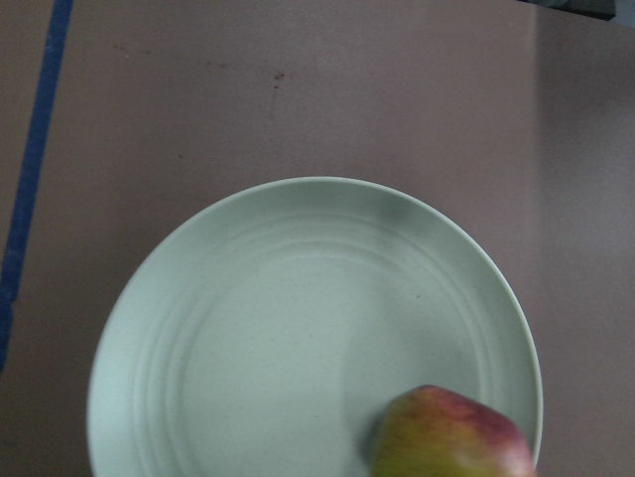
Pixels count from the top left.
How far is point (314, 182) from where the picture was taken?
0.245 m
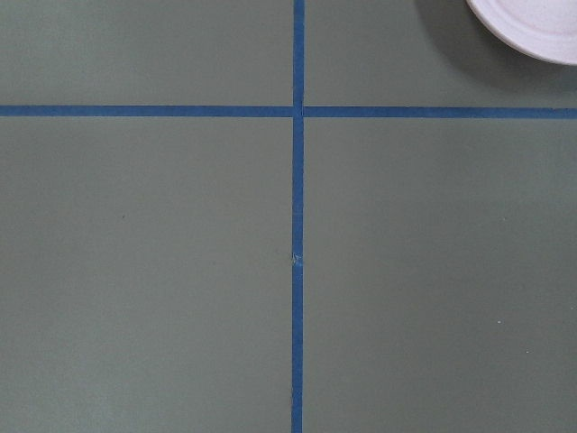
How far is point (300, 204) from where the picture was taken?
0.383 m
